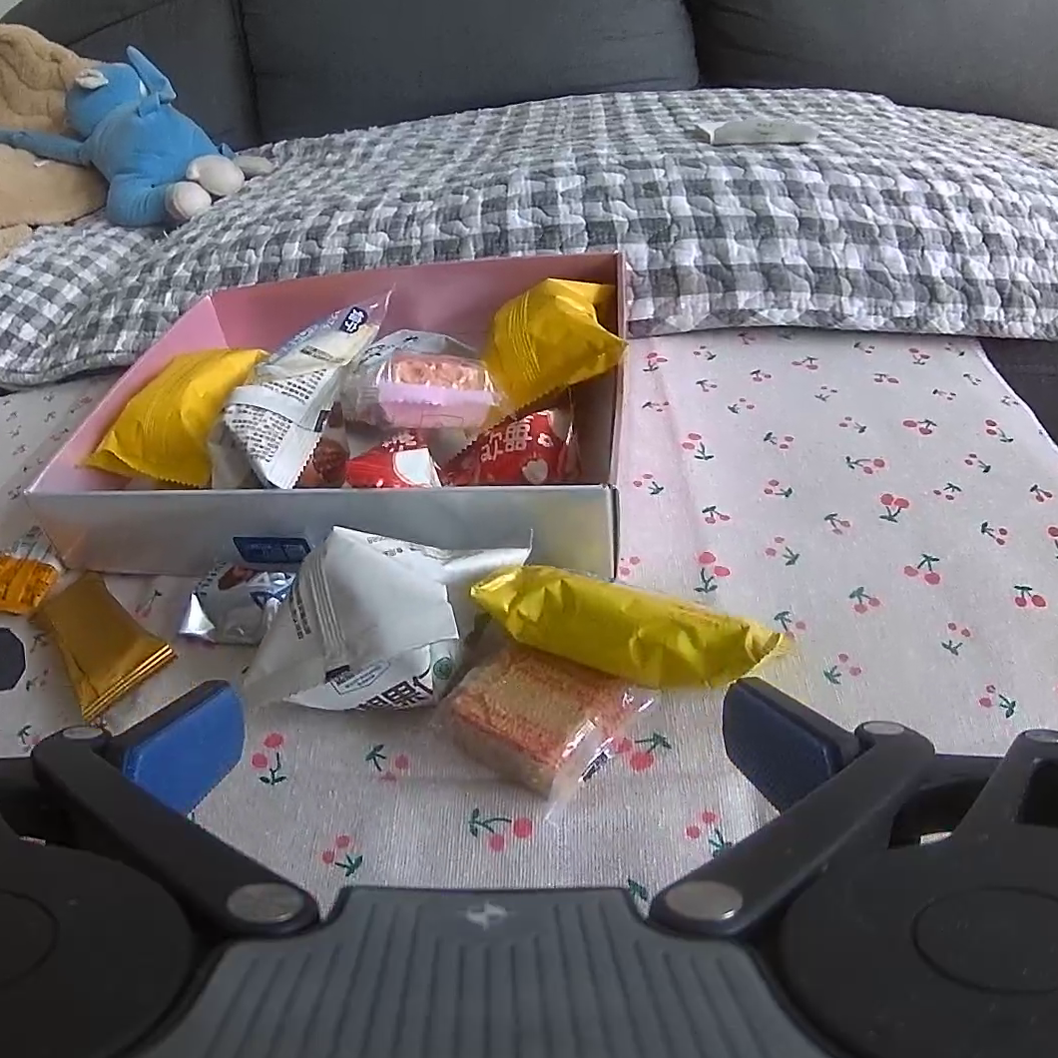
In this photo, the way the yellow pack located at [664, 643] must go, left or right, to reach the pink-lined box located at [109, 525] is left.
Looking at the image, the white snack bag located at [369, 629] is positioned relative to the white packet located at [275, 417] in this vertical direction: down.
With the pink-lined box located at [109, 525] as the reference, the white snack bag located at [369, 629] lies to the right in the picture.
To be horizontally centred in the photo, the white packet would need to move right.
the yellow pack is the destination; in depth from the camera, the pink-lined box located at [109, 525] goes closer
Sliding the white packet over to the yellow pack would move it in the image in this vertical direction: down.
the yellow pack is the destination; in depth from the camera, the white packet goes closer
